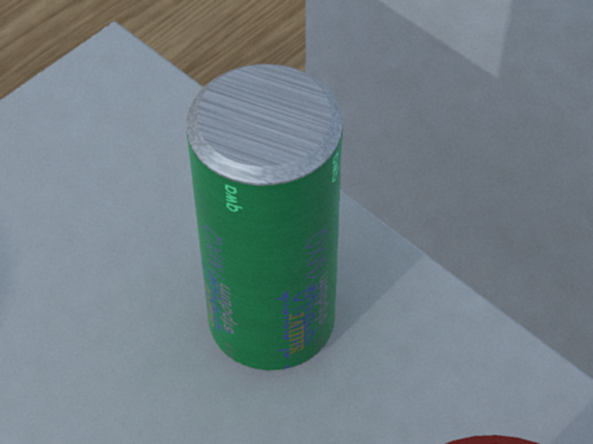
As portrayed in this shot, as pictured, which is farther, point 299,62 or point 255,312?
point 299,62

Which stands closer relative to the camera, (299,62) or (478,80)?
(478,80)

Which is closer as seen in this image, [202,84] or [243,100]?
[243,100]

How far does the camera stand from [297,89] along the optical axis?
44.0 cm

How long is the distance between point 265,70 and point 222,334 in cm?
12.2

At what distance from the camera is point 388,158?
33.05 inches

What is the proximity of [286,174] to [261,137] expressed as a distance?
0.053 ft

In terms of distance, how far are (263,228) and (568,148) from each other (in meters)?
0.304

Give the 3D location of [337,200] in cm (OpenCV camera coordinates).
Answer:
(1.5, -0.8, 46.1)

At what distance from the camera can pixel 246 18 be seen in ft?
6.055

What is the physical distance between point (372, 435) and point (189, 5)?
1420mm

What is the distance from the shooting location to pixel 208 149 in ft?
1.396

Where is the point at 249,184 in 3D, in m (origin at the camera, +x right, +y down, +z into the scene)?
(-0.015, -0.012, 0.422)

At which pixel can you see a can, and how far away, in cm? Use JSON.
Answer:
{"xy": [267, 212], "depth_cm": 43.4}

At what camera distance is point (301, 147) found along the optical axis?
1.394ft

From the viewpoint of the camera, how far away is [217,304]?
500 millimetres

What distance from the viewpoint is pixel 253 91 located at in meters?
0.439

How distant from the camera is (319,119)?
0.432 meters
